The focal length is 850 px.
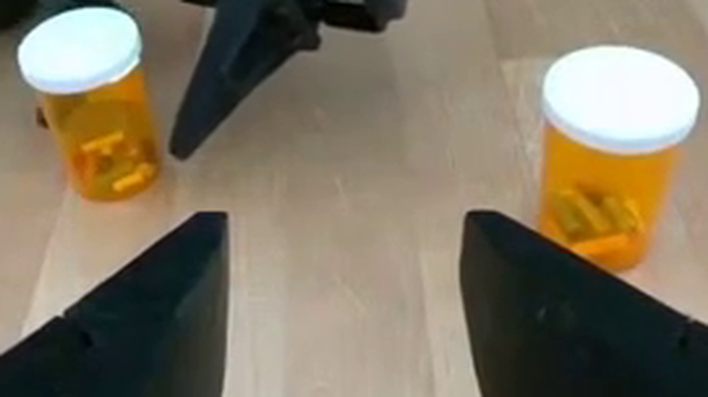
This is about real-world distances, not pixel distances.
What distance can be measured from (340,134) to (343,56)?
55mm

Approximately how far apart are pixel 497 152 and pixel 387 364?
0.107m

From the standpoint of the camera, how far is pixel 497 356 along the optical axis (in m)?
0.100

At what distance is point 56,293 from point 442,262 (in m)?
0.139

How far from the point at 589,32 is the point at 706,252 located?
132 mm

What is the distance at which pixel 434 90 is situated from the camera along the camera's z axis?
374 mm

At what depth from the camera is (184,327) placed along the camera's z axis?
0.074 meters

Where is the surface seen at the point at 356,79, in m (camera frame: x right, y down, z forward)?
(0.000, -0.054, 0.381)

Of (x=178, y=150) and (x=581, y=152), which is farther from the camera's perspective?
(x=178, y=150)

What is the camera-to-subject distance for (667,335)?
0.249 ft

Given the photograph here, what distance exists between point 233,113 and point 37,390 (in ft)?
1.021

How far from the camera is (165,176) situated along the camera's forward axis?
1.118ft

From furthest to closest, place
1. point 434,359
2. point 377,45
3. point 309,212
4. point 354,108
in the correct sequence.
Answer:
point 377,45, point 354,108, point 309,212, point 434,359

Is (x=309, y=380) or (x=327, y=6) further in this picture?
(x=327, y=6)

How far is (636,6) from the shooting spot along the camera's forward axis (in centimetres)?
41.0

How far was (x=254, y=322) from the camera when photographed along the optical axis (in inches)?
11.42

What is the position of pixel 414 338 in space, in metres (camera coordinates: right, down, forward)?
(0.018, 0.045, 0.285)

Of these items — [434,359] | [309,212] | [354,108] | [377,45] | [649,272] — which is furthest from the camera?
[377,45]

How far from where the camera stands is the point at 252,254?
0.312 metres

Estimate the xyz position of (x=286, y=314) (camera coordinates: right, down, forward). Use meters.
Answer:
(-0.024, 0.039, 0.293)

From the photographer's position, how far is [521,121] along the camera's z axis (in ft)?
1.170

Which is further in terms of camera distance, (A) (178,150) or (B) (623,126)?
(A) (178,150)
